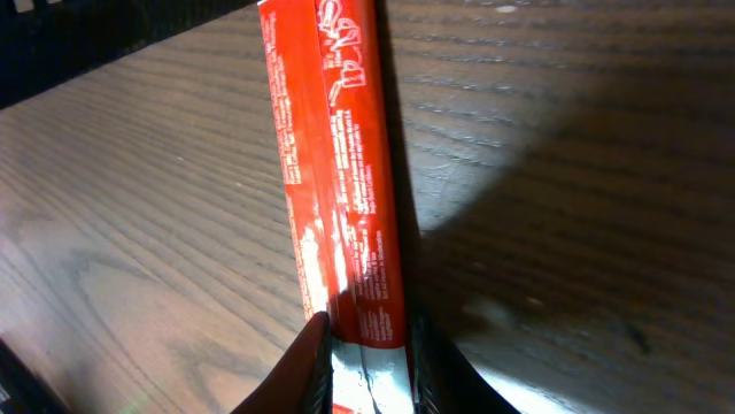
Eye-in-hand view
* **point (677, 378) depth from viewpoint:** 2.7 inches
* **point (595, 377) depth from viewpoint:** 3.0 inches
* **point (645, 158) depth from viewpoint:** 2.5 inches
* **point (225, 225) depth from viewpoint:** 5.1 inches
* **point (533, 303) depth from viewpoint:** 3.1 inches
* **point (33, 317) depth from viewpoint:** 11.6 inches
